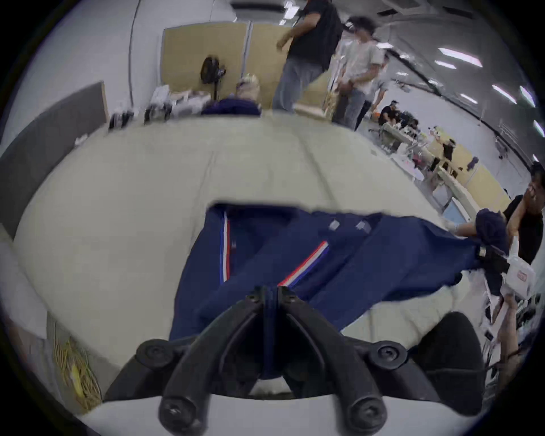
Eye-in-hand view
Operator: Order point (316, 193) and point (226, 239) by distance to the camera: which is closest? Tell me briefly.
Robot: Point (226, 239) is nearer.
Operator: Order point (228, 157) and point (407, 185) by distance to the camera: which is closest? Tell me briefly.
Robot: Point (228, 157) is nearer.
Operator: Order point (188, 168) and point (210, 280) by distance to the camera: which is closest? Tell me briefly.
Robot: Point (210, 280) is nearer.
Operator: Determine whether point (144, 208) is located at a distance greater than 0.17 m from the camera. Return a boolean.
Robot: True
